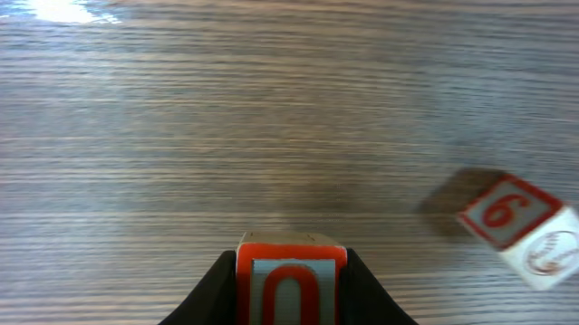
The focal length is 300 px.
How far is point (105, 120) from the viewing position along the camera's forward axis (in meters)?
0.11

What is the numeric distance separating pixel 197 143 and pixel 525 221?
0.13 metres

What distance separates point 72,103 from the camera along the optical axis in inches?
4.25

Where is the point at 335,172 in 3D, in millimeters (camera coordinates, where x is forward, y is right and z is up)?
(124, 19, -4)

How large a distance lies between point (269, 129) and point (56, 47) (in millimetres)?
79

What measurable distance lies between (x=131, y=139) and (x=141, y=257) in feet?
0.19

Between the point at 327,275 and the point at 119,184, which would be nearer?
the point at 327,275

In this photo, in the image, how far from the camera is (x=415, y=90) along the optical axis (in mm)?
113

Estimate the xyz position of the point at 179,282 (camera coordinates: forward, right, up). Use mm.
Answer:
(141, -53, -58)

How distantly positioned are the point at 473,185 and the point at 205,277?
119 millimetres

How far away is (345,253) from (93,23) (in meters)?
0.11

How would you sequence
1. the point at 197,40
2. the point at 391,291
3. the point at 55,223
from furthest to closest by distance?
the point at 391,291, the point at 55,223, the point at 197,40

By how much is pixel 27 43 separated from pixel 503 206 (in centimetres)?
18.8

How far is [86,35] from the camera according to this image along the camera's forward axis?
0.10 metres

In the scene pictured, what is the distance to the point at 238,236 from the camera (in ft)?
0.43

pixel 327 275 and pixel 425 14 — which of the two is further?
pixel 425 14

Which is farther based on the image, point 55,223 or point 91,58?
point 55,223

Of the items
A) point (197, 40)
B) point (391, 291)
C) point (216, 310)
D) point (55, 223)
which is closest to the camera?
point (216, 310)

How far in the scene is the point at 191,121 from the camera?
11.3 centimetres

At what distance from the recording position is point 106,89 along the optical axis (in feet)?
0.35

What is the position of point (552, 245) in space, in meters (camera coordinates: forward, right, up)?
(0.107, 0.097, -0.031)

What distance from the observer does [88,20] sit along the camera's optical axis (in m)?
0.10

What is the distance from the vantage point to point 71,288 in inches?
5.45
